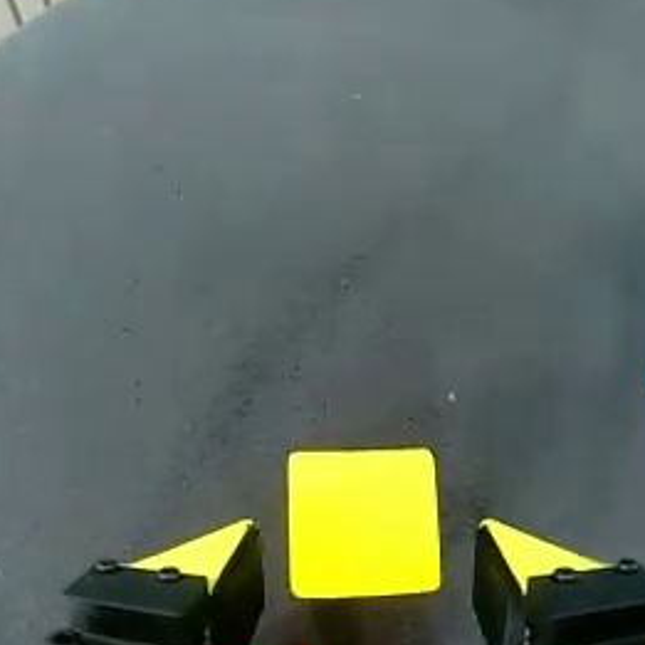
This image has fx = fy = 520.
width of the yellow cube at x=362, y=507? Tell me briefly.
roughly 2.9 centimetres
Camera distance of the yellow cube at x=362, y=507? Tell me briefly.
Approximately 10.0 centimetres.
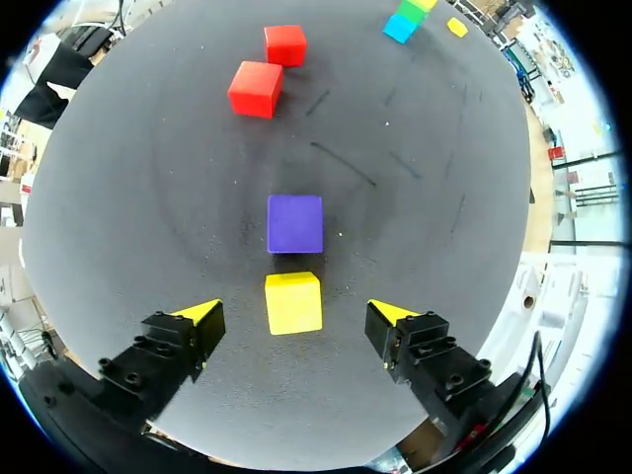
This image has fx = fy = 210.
width of the purple cube at x=294, y=216? Tell me briefly.
roughly 2.8 centimetres
Camera distance of the purple cube at x=294, y=216? Tell me briefly.
Approximately 10.9 centimetres.
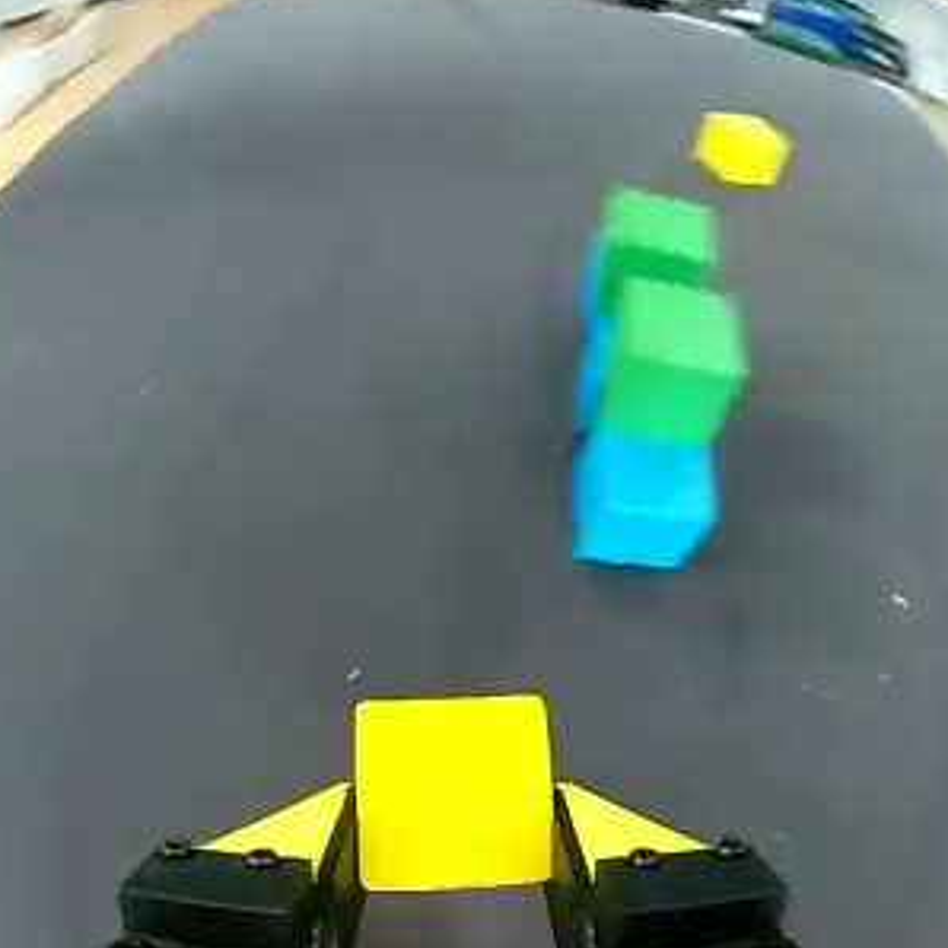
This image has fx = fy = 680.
Camera distance of the green cube at x=682, y=351? Tell me briefly.
Approximately 14.8 centimetres.
